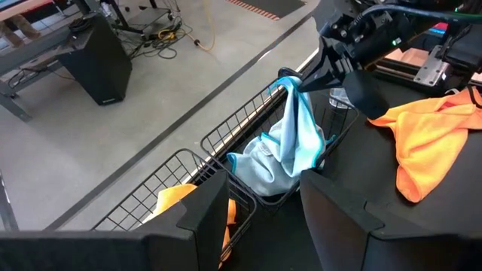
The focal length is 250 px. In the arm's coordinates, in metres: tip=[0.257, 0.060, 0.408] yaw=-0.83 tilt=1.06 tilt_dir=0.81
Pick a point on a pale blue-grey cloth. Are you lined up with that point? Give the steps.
Pale blue-grey cloth: pixel (272, 168)
Spot straight below the gripper: below the image
Gap right in the image ≈ 0.005 m
Gap up in the image ≈ 0.232 m
Image right, in the arm's axes = (cos(yaw), sin(yaw)) = (cos(-0.83), sin(-0.83)) = (0.675, -0.738)
Image up, in the arm's axes = (-sin(yaw), cos(yaw)) = (0.738, 0.675)
Move = gap right × image right + gap up × image up = 0.005 × (0.675, -0.738) + 0.232 × (0.738, 0.675) = (0.175, 0.153) m
Goal = tip + move = (0.257, 0.060) + (0.175, 0.153) = (0.432, 0.213) m
Length of the move = √(0.175² + 0.153²) = 0.232 m
Lined up (within 0.02 m)? 0.232 ≥ 0.02, so no
